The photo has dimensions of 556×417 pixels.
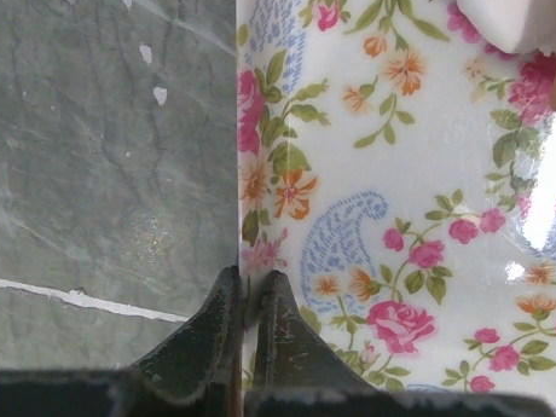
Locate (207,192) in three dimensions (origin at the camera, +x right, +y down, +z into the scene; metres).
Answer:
(-0.020, -0.004, 0.146)

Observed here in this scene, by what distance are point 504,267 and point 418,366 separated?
41 millimetres

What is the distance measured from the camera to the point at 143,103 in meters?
0.138

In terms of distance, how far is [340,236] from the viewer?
0.144 metres

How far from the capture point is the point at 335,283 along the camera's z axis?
0.150 meters

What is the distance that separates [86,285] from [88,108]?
5.7cm

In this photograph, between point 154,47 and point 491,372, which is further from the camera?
point 491,372

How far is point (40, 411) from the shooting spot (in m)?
0.032

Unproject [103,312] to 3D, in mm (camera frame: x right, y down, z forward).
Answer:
(-56, 33, 166)

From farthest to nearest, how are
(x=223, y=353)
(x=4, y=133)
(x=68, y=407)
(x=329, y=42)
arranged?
(x=4, y=133)
(x=329, y=42)
(x=223, y=353)
(x=68, y=407)

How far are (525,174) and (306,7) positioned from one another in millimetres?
69

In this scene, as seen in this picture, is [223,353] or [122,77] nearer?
[223,353]

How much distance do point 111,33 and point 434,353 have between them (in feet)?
0.417

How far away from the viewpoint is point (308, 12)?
0.123m

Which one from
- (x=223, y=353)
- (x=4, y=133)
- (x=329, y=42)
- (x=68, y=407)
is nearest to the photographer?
(x=68, y=407)

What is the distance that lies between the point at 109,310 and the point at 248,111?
8.3 centimetres

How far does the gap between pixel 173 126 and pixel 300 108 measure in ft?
0.113

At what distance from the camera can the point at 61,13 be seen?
0.431ft

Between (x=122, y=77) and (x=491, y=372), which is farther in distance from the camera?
(x=491, y=372)

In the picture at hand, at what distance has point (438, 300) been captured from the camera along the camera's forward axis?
0.488 feet

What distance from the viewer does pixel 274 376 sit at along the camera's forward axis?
7.6 cm

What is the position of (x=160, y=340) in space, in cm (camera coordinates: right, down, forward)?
(-3.8, 4.3, 16.9)

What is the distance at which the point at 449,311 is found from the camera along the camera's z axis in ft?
0.491
